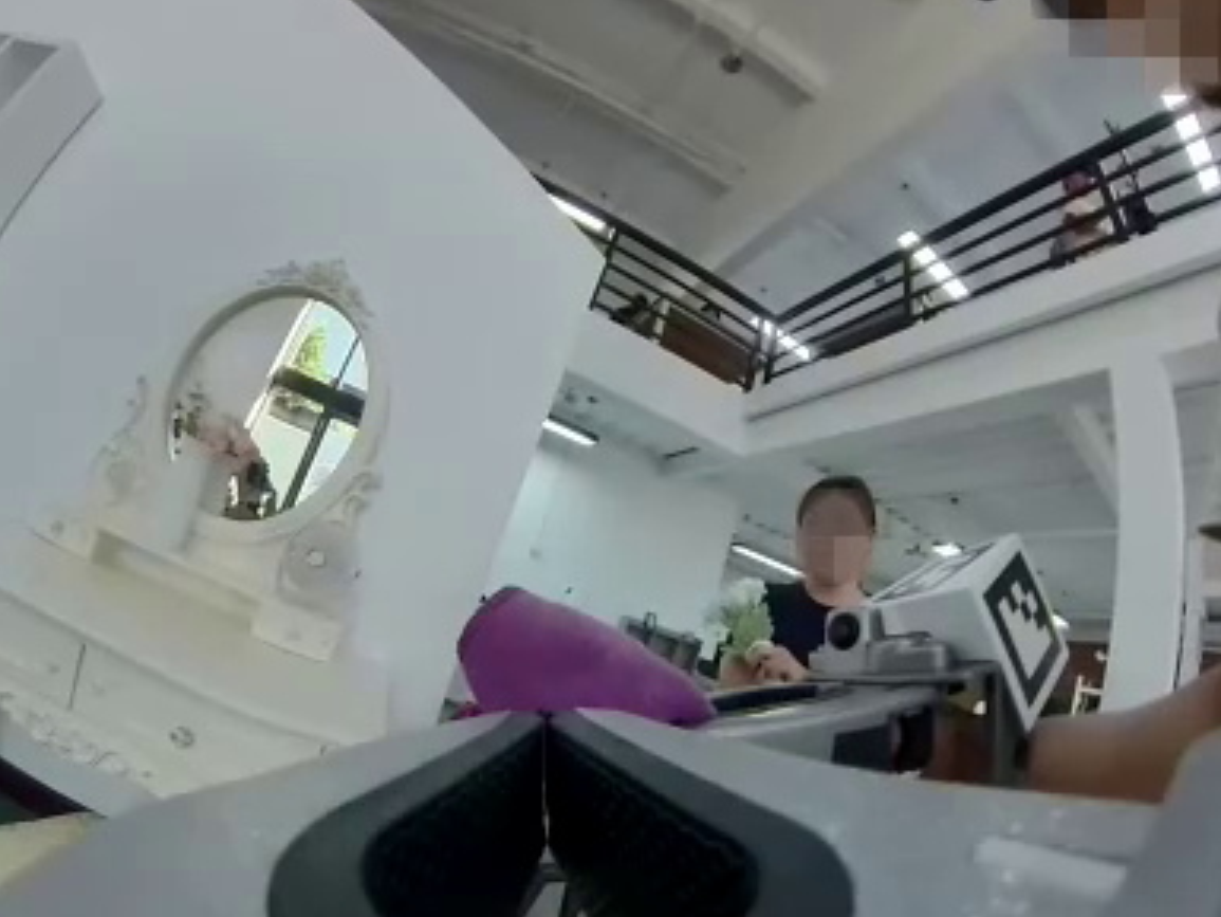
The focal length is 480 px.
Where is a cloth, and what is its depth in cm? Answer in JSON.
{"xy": [531, 655], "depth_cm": 14.3}
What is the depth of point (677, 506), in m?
4.49
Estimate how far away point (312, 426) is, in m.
1.07
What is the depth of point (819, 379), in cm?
269.6
